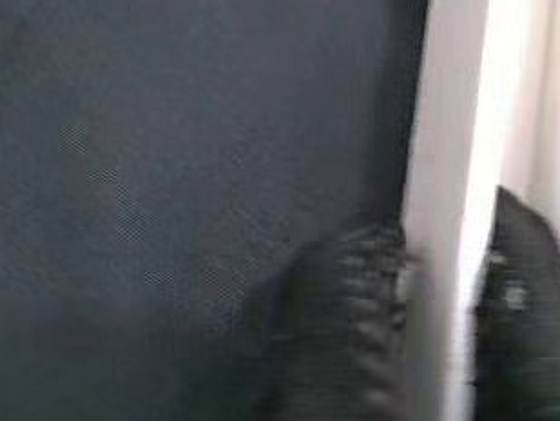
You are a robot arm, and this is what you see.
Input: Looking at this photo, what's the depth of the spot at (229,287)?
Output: 11.1 centimetres
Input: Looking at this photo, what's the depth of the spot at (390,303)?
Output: 7.3 centimetres
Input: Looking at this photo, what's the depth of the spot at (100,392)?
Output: 10.5 centimetres
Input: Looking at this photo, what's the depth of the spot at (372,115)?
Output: 12.2 centimetres
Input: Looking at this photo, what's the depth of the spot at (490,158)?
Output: 8.1 centimetres
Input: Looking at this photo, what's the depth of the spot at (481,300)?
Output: 7.4 centimetres
